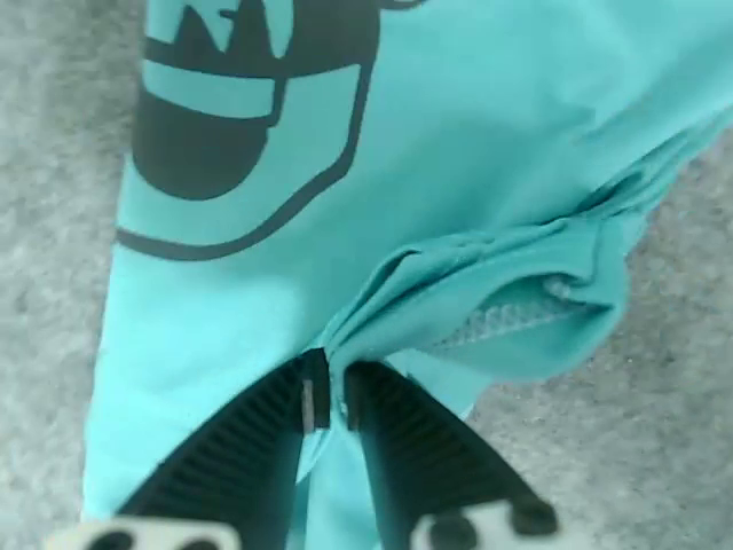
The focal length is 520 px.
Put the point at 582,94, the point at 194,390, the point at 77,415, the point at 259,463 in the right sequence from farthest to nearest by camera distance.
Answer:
the point at 77,415 > the point at 194,390 > the point at 582,94 > the point at 259,463

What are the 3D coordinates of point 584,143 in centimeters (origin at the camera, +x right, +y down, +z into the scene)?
(5.4, -3.2, 12.7)

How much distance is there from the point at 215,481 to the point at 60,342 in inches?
4.12

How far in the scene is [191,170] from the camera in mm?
128

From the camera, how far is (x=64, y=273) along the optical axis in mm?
154

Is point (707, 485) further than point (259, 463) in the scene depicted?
Yes

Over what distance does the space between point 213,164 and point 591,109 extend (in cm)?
9.3

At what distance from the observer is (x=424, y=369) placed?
0.14m

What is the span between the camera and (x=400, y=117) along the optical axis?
0.13m

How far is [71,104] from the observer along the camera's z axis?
5.39 inches

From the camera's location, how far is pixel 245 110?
0.12 metres

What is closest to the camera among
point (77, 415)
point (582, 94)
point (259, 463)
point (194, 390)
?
point (259, 463)

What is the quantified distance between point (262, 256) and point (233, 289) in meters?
0.01

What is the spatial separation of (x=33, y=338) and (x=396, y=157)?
0.13 metres

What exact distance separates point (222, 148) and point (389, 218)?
45mm

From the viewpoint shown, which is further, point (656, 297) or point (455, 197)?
point (656, 297)

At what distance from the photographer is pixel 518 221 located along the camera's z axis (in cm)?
13.4

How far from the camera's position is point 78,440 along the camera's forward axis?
17.8 centimetres

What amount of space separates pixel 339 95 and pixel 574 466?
0.15 m

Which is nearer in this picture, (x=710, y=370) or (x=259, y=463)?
(x=259, y=463)

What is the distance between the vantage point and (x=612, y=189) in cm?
13.1

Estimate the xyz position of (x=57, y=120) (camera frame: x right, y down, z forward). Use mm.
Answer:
(-82, -41, 139)

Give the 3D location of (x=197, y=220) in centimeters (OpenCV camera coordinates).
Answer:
(-4.3, -1.4, 13.3)
